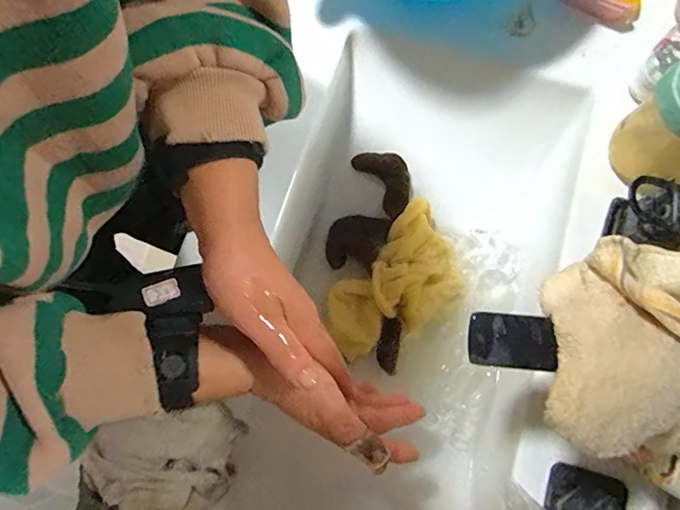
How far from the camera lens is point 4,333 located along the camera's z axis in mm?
257

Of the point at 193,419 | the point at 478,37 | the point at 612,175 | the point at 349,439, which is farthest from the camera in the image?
the point at 478,37

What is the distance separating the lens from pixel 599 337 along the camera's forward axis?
0.932 feet

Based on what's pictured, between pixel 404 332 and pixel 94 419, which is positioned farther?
pixel 404 332

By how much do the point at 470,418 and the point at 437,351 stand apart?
0.256 feet

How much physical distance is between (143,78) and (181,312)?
15.1 cm

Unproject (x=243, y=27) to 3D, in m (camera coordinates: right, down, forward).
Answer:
(-0.062, -0.146, 0.290)

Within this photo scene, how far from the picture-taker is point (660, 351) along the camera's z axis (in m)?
0.278

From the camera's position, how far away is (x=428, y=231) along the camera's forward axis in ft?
1.619

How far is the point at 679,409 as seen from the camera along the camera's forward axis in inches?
10.46

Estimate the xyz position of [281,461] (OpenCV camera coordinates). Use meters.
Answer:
(-0.058, 0.203, 0.444)

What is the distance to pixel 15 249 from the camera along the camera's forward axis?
248mm

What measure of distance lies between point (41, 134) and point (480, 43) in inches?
16.69

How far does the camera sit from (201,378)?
305mm

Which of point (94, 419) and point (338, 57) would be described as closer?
point (94, 419)

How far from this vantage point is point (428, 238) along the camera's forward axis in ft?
1.619

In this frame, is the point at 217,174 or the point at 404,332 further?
the point at 404,332

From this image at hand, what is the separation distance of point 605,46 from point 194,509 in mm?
590

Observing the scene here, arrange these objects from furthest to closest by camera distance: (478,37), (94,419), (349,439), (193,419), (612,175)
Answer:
(478,37) → (612,175) → (193,419) → (349,439) → (94,419)

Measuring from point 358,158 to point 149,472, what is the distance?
0.375 metres

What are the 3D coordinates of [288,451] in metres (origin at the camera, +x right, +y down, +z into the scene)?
(-0.051, 0.197, 0.453)

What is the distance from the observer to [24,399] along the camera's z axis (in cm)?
24.8

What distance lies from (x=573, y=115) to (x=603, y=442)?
33.0cm
